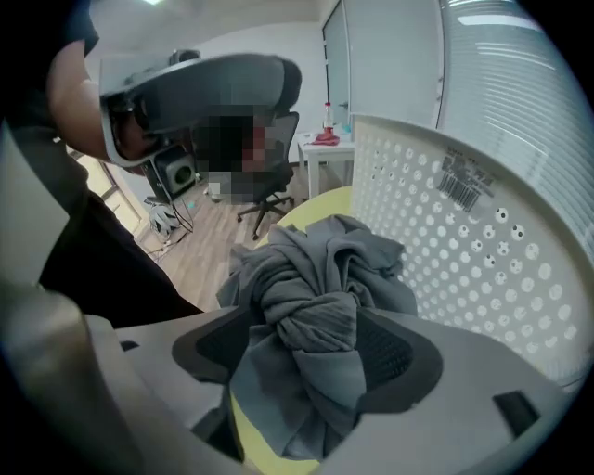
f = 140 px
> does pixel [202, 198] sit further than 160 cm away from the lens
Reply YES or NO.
YES
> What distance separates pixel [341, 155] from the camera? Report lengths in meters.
0.658 m
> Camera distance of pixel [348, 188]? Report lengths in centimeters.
41.3 cm
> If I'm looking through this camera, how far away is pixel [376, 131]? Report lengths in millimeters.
129 mm
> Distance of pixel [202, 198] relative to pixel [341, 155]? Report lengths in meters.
2.181 m
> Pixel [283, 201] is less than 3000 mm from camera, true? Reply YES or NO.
YES
